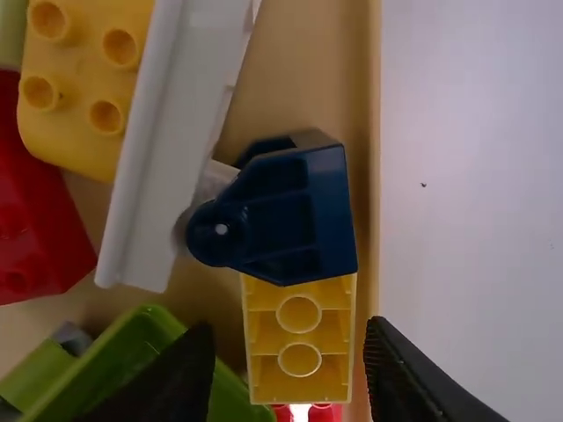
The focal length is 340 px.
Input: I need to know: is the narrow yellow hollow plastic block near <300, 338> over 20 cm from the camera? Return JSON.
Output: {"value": false}
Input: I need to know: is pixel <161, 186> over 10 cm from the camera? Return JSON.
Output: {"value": false}
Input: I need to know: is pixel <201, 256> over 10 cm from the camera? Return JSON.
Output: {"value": false}
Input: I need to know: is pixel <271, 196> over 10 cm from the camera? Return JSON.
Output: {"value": false}
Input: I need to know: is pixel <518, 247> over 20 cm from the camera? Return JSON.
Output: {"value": false}
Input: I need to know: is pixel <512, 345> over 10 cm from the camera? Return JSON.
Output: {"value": true}
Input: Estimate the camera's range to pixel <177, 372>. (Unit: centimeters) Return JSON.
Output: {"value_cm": 6.5}
